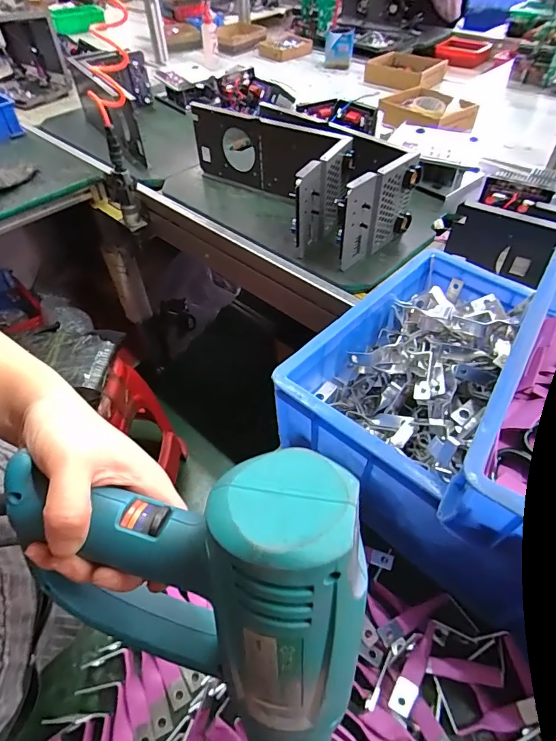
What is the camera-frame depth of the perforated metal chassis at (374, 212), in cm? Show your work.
Opposite edges: (416, 153), (342, 271)
Real size across the line of sight ≈ 24.1 cm
Size in the image = √((416 - 342)² + (271 - 153)²) = 139 px
Focal length ≈ 430 px
Distance = focal length × real size / size in the image = 430 × 24.1 / 139 = 74.6 cm
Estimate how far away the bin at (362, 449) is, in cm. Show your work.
Opposite edges: (433, 249), (435, 499)
Real size across the line of sight ≈ 28.3 cm
Size in the image = √((435 - 433)² + (499 - 249)²) = 250 px
Distance = focal length × real size / size in the image = 430 × 28.3 / 250 = 48.7 cm
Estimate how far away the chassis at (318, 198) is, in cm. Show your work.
Opposite edges: (349, 137), (300, 258)
Real size across the line of sight ≈ 23.5 cm
Size in the image = √((349 - 300)² + (258 - 137)²) = 131 px
Distance = focal length × real size / size in the image = 430 × 23.5 / 131 = 77.1 cm
